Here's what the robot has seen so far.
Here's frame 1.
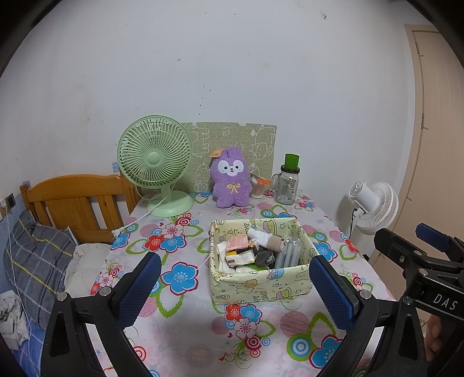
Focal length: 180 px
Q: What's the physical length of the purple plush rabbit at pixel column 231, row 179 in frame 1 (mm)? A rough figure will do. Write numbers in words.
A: Two hundred twenty-one millimetres
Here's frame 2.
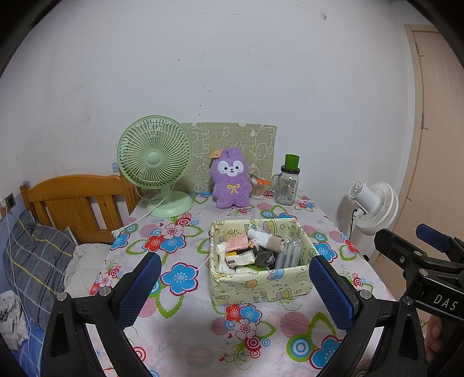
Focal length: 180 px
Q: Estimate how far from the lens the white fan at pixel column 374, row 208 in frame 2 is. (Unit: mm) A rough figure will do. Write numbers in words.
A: Six hundred sixty-nine millimetres
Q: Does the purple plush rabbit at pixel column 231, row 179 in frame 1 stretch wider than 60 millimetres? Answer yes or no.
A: Yes
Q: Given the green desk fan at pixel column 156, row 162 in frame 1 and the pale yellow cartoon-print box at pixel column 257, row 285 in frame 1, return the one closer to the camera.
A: The pale yellow cartoon-print box
